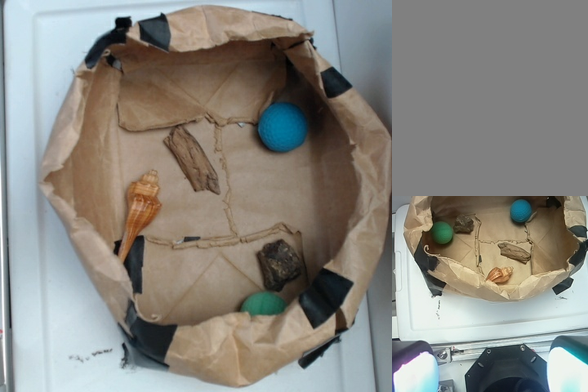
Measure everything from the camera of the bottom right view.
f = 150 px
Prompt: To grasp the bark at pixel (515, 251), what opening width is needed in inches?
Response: 1.0 in

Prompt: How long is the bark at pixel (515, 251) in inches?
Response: 2.7 in

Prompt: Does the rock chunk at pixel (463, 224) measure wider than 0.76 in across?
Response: Yes

